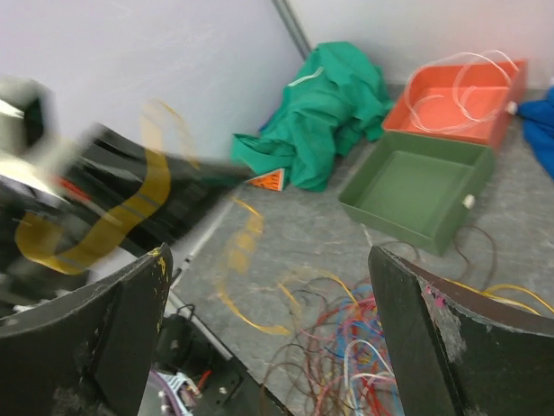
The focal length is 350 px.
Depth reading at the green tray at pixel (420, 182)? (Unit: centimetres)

65 cm

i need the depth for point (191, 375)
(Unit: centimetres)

63 cm

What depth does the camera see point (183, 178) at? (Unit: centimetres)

25 cm

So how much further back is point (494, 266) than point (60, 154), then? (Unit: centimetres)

27 cm

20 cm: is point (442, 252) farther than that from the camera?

Yes

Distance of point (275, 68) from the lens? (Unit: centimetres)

95 cm

